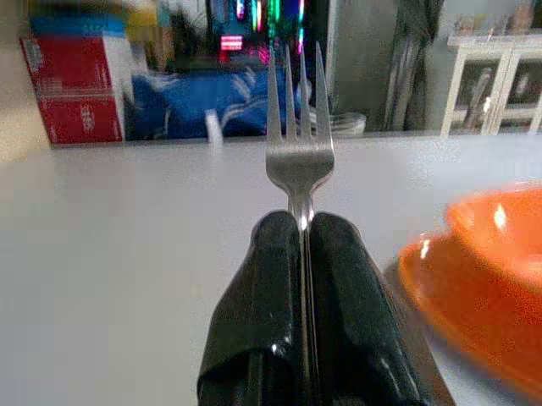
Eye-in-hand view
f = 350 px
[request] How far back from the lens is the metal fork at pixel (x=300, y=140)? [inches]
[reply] 5 in
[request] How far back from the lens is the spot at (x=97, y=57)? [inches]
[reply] 27 in
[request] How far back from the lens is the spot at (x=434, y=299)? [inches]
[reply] 10 in
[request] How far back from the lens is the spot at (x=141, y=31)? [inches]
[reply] 32 in
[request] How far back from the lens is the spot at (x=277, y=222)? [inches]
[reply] 3 in
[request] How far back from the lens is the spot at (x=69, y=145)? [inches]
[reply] 28 in
